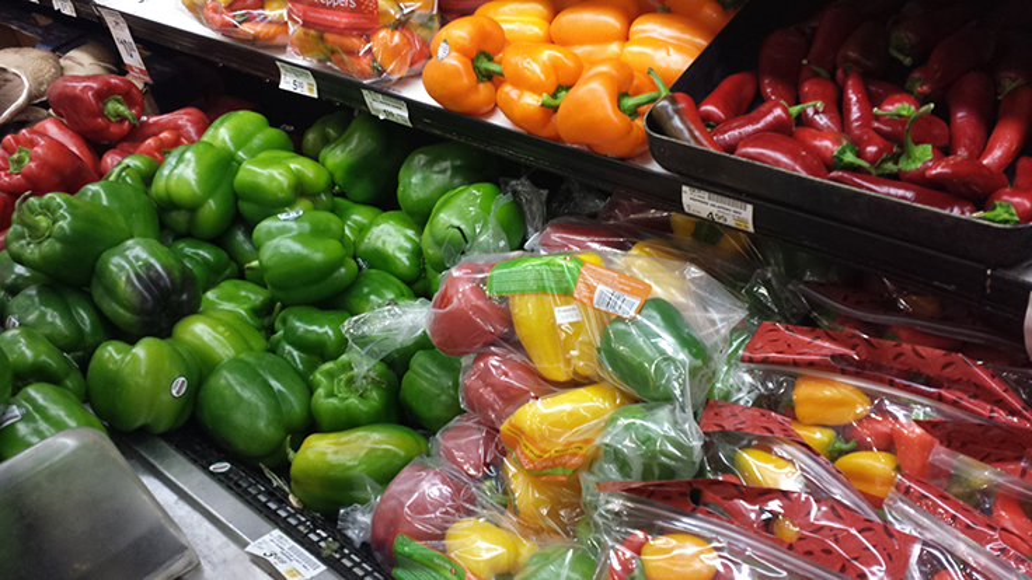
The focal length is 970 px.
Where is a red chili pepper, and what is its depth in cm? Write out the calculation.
Location: (905, 192)
Opposite edges: (830, 174), (975, 209)
Size in pixels = sqrt((975 - 830)**2 + (209 - 174)**2) = 149 px
Actual size ~ 9.5 cm
Depth = focal length * actual size / size in pixels = 970 * 9.5 / 149 = 61.8 cm
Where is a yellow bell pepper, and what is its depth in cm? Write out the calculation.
Location: (827, 401)
Opposite edges: (792, 395), (870, 408)
Size in pixels = sqrt((870 - 792)**2 + (408 - 395)**2) = 79 px
Actual size ~ 5.3 cm
Depth = focal length * actual size / size in pixels = 970 * 5.3 / 79 = 65.1 cm
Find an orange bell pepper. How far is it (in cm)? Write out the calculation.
Location: (606, 111)
Opposite edges: (584, 145), (633, 70)
Size in pixels = sqrt((633 - 584)**2 + (145 - 70)**2) = 90 px
Actual size ~ 6.7 cm
Depth = focal length * actual size / size in pixels = 970 * 6.7 / 90 = 72.2 cm
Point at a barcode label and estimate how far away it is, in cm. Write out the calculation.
Location: (718, 208)
Opposite edges: (682, 195), (752, 220)
Size in pixels = sqrt((752 - 682)**2 + (220 - 195)**2) = 74 px
Actual size ~ 5.3 cm
Depth = focal length * actual size / size in pixels = 970 * 5.3 / 74 = 69.5 cm
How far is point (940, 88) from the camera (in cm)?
71.4
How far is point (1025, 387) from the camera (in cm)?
64.0
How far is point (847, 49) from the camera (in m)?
0.749
